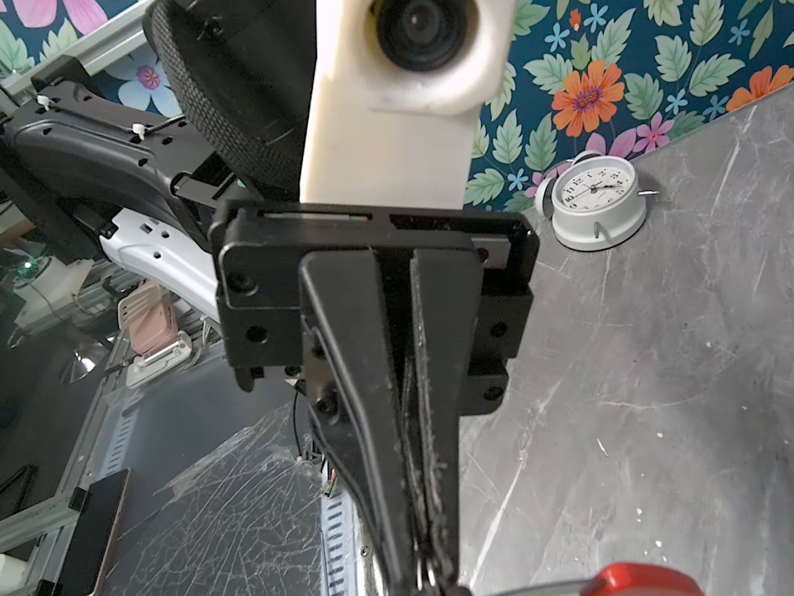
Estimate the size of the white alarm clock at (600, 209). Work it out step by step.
Actual size ≈ 12.1 cm
Opposite edges: (571, 165), (621, 241)
Size in the image = √((621 − 571)² + (241 − 165)²) = 91 px
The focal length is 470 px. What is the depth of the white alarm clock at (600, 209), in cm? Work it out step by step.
Distance = focal length × actual size / size in the image = 470 × 12.1 / 91 = 62.5 cm
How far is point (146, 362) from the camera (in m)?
0.786
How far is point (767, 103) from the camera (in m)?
0.633
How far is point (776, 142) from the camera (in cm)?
58.6
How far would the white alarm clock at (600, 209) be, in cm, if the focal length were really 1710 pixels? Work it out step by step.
Distance = focal length × actual size / size in the image = 1710 × 12.1 / 91 = 227.4 cm
